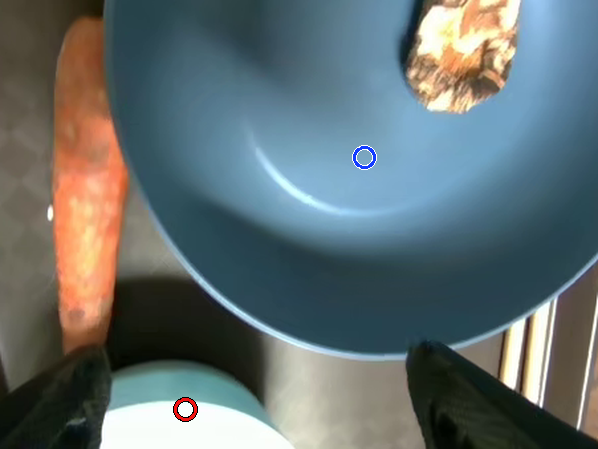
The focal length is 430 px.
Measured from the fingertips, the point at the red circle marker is 7.4 centimeters away.
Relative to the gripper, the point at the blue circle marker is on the right.
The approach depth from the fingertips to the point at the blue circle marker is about 10.7 centimeters.
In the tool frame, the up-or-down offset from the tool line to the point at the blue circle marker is 1.0 centimeters up.
